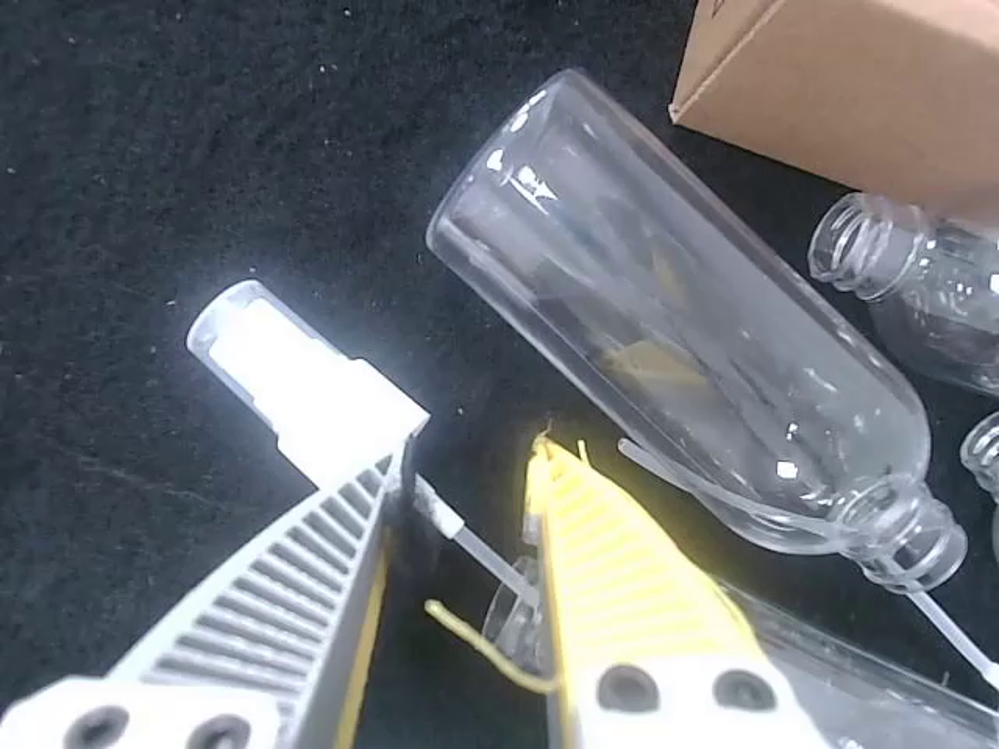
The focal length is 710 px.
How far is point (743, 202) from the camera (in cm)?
16.3
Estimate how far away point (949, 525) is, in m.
0.125
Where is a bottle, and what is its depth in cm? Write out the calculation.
Pixel: (671, 312)
Edge pixels: (484, 146), (939, 582)
Size in pixels = sqrt((939 - 484)^2 + (582 - 146)^2) = 630 px
Actual size: about 11.1 cm
Distance from the camera = focal length * actual size / size in pixels = 710 * 11.1 / 630 = 12.5 cm
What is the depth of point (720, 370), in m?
0.122
